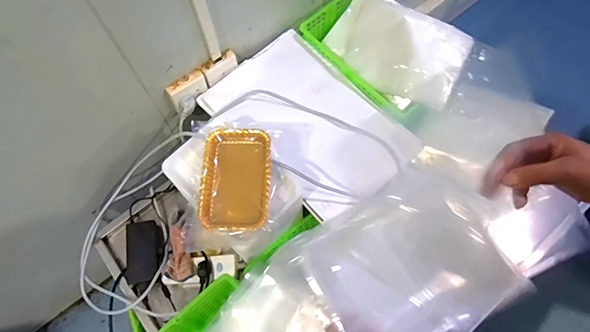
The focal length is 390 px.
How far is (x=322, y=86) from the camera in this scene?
0.90 metres

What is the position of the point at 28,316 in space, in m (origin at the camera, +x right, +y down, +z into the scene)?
(-0.749, 0.422, 1.101)

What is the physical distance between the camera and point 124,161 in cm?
93.8

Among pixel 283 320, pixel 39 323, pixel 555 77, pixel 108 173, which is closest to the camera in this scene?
pixel 283 320

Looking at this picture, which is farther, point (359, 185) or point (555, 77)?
point (555, 77)

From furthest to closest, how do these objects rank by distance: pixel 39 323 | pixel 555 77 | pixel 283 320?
1. pixel 555 77
2. pixel 39 323
3. pixel 283 320

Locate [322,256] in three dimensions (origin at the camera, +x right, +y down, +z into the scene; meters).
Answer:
(0.033, 0.108, 0.466)

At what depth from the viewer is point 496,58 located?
0.84 m

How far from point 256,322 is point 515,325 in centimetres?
97.3

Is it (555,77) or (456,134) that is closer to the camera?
(456,134)

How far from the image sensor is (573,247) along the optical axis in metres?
0.45

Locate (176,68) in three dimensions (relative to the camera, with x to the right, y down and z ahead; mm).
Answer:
(-252, -206, 834)

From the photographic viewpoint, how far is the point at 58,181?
912 mm

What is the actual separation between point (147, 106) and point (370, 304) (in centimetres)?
63.1

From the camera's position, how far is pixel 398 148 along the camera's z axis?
2.755 ft

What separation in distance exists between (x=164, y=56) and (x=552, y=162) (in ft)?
2.29

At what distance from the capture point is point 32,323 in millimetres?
1134

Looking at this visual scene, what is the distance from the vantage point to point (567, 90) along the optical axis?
63.38 inches

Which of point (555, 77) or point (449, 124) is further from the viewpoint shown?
point (555, 77)

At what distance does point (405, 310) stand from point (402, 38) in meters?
0.62

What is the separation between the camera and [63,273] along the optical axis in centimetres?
105.4

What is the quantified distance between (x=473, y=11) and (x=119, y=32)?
1714 millimetres

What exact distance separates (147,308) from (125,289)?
2.89 inches
